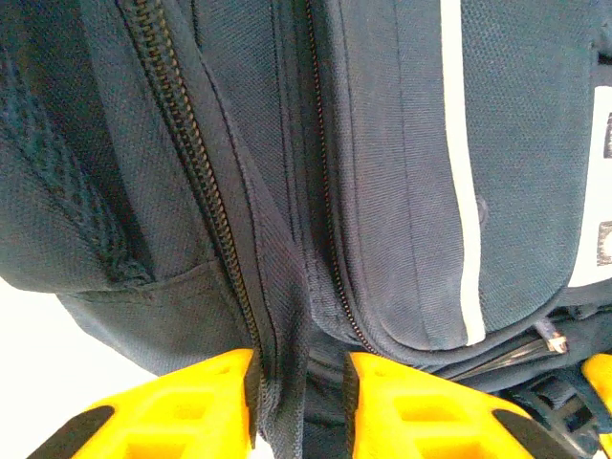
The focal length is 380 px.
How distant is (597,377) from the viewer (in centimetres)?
20.3

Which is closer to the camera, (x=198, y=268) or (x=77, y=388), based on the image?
(x=198, y=268)

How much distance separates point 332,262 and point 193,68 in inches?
2.45

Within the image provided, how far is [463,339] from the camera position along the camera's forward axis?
0.14 meters

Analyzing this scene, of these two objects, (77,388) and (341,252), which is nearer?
(341,252)

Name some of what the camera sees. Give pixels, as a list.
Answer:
- student bag (402,191)

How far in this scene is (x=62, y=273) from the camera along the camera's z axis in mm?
88

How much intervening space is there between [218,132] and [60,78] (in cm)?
4.0

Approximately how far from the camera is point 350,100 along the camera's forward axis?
0.09 m

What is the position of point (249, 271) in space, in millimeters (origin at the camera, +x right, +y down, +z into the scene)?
(-12, 9, 90)

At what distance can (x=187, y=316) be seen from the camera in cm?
9.9

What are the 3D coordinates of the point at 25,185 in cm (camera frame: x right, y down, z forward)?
(-5.9, -1.0, 8.0)

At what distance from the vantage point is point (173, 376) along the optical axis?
2.93 inches

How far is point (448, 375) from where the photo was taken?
0.16 meters

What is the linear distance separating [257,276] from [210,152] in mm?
31

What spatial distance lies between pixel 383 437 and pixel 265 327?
4.3 centimetres

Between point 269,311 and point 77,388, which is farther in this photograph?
point 77,388

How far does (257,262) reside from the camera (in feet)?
0.30
